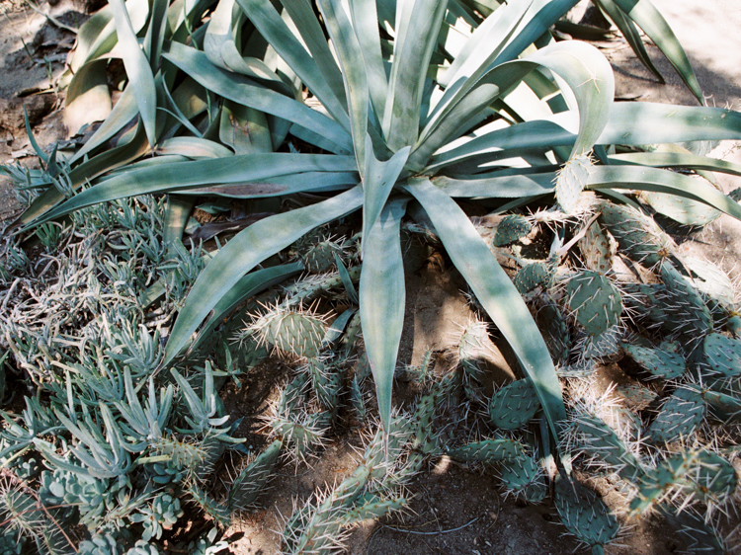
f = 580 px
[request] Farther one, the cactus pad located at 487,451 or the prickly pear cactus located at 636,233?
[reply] prickly pear cactus
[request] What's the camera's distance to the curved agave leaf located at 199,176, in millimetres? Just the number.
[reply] 845
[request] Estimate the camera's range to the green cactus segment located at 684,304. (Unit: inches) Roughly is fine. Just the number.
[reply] 30
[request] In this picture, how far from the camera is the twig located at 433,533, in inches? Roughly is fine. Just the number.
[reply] 28
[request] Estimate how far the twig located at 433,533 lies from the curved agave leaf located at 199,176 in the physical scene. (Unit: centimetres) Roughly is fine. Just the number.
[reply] 59
